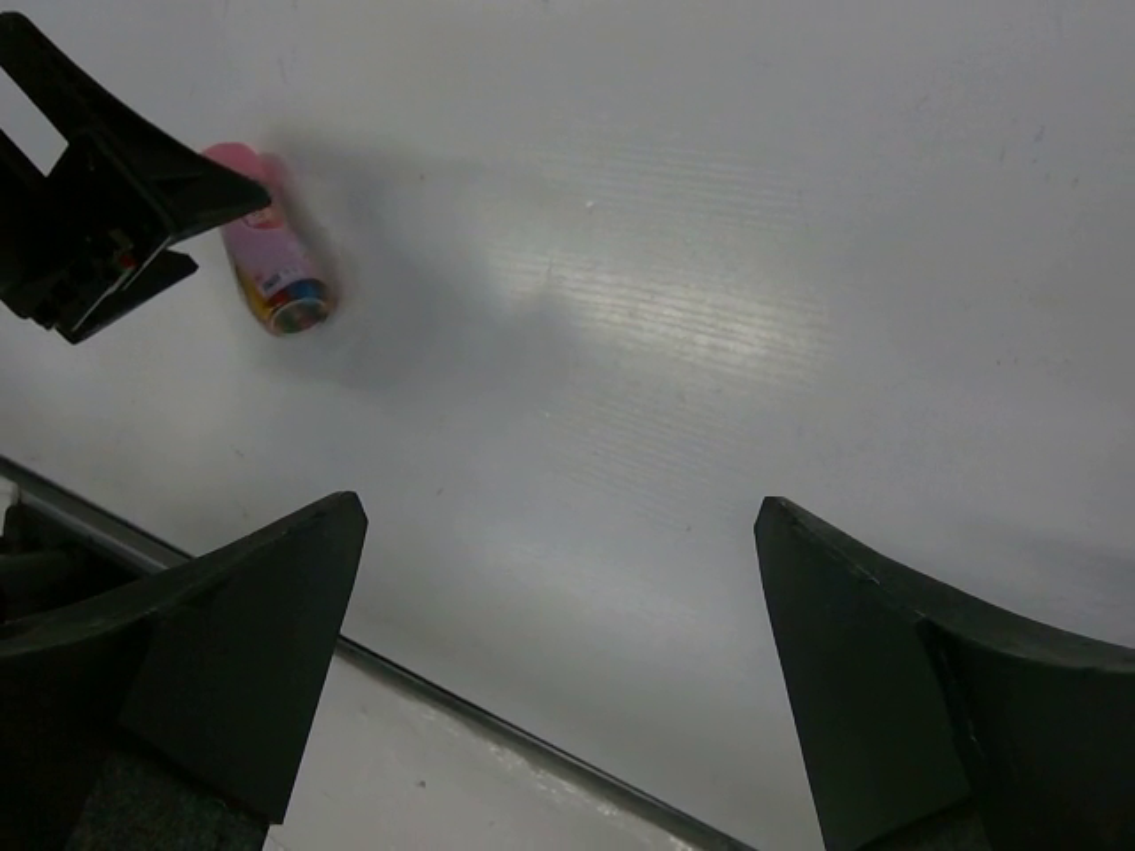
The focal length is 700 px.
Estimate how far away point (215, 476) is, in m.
0.471
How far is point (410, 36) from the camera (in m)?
0.395
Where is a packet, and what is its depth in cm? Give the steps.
Location: (272, 265)
Endpoints: (226, 251), (291, 225)
Span in pixels = sqrt((291 - 226)^2 + (251 - 225)^2) = 70 px
Physical span: about 3.9 cm
Depth = focal length * physical span / span in pixels = 700 * 3.9 / 70 = 39.0 cm
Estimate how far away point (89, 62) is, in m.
0.523
